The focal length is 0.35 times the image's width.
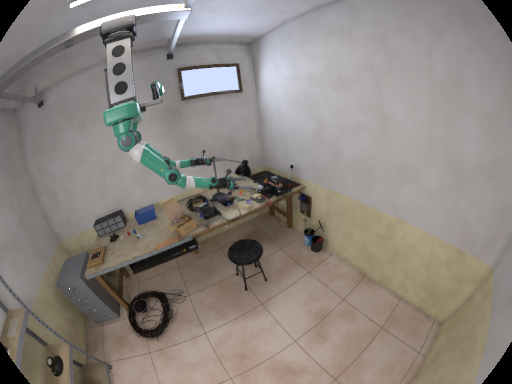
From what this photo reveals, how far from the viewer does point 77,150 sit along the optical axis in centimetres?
120.1

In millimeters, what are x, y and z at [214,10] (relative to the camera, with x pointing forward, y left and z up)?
(904, 345, 1510)

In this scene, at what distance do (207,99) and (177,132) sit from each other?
52.5 cm

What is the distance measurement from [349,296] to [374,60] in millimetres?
2024

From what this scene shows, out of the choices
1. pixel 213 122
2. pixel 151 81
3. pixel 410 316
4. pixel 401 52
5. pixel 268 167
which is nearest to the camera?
pixel 401 52

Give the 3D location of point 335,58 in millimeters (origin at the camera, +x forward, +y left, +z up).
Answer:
(1070, -649, 1090)

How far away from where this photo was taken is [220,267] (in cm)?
196.6

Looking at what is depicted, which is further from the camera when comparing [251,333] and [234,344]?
[251,333]

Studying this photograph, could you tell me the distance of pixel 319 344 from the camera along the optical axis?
1015 millimetres

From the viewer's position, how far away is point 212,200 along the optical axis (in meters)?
1.890

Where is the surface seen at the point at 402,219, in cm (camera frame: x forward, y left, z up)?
(107.0, -116.1, -21.8)

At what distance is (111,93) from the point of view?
2.085ft

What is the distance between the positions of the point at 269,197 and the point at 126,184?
162.8cm

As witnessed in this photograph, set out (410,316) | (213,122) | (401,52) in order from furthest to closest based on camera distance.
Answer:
1. (213,122)
2. (410,316)
3. (401,52)

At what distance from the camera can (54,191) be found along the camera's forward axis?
3.635 feet

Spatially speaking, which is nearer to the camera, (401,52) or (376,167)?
(401,52)

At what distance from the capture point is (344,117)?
1.266 m

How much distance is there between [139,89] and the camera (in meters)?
1.402

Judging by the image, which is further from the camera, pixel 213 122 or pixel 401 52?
pixel 213 122

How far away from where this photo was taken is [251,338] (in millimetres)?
1161

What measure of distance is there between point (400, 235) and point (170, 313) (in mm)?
2251

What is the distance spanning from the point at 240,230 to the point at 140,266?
1552 millimetres

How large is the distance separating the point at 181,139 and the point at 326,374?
8.702ft
